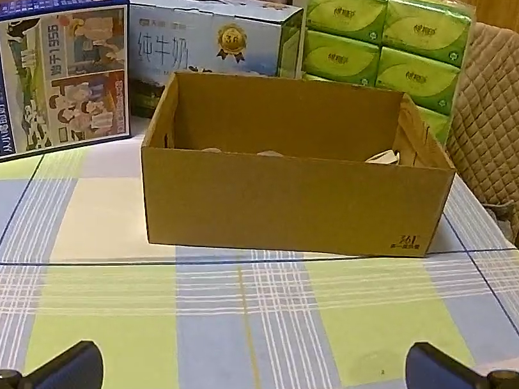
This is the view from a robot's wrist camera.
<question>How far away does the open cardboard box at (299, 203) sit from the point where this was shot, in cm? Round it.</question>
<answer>I'd estimate 50 centimeters.</answer>
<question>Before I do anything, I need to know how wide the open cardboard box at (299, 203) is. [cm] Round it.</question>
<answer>Probably around 32 centimeters.</answer>
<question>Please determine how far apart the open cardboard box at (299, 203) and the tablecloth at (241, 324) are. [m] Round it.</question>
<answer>About 0.14 meters.</answer>
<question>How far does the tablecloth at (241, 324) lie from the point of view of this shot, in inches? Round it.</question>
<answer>Estimated at 18 inches.</answer>
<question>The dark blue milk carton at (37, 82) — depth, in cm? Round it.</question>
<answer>About 59 centimeters.</answer>
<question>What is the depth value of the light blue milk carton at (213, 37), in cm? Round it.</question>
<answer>It's roughly 65 centimeters from the lens.</answer>
